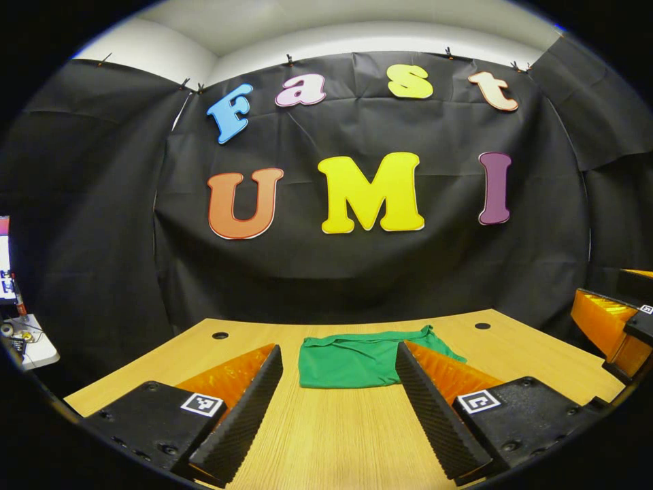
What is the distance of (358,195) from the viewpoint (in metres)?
0.688

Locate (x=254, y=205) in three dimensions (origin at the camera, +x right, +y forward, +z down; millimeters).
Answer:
(-258, 742, -162)

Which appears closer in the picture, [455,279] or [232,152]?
[455,279]

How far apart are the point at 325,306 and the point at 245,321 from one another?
1.056 feet

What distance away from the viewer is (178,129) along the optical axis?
2.427ft

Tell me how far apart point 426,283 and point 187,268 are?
2.973ft

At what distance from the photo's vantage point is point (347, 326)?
2.182 feet

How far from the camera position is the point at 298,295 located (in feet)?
2.394

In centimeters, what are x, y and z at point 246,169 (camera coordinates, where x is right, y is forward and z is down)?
(-30.8, 75.3, -32.7)

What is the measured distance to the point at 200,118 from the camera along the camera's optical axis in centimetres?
76.2

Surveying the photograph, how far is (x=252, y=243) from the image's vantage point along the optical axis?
2.382 ft

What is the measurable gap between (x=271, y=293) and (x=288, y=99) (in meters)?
0.885

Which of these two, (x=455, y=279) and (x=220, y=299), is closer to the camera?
(x=455, y=279)

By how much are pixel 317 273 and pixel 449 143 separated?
0.691 meters

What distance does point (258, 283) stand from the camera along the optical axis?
2.428 feet

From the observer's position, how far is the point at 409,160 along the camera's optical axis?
633 mm

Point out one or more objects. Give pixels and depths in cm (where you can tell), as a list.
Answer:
- green shirt (355, 358): 45.9 cm
- wooden table (333, 435)
